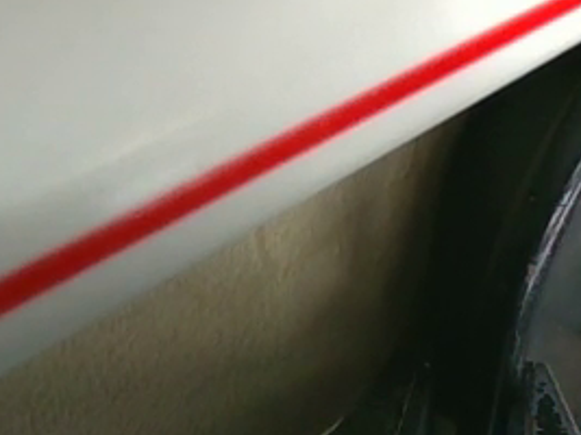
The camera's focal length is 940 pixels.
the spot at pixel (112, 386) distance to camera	4.0 in
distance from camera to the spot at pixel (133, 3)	2.2 in
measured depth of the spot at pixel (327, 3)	2.5 in
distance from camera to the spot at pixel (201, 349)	4.3 in
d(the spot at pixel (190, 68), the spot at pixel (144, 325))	1.9 in
